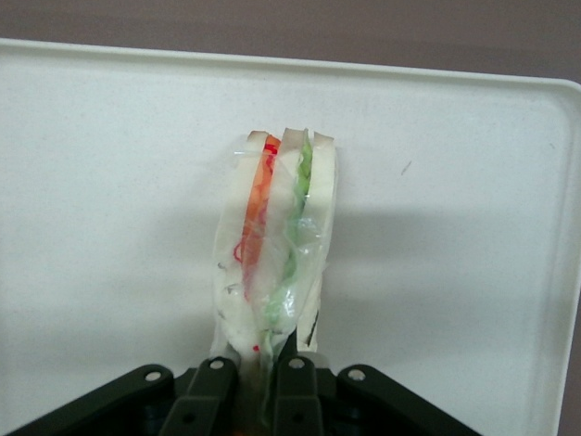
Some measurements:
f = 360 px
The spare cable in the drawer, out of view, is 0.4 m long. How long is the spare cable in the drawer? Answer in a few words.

0.4 m

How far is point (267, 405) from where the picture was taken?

Approximately 117 mm

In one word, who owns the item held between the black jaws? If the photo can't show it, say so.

Unknown

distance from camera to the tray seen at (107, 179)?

Approximately 209 mm

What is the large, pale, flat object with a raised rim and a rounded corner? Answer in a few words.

A tray

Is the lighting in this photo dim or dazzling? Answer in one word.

Dim

